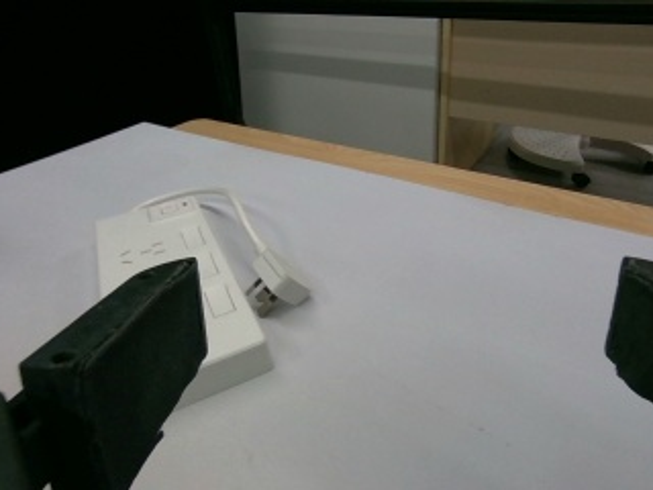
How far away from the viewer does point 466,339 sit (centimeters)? About 27.4 cm
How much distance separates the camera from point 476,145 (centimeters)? About 186.7 cm
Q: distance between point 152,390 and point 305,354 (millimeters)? About 209 mm
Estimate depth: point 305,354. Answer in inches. About 11.0 in
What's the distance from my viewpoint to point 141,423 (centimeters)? About 7.3 cm
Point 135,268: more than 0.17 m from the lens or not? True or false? True
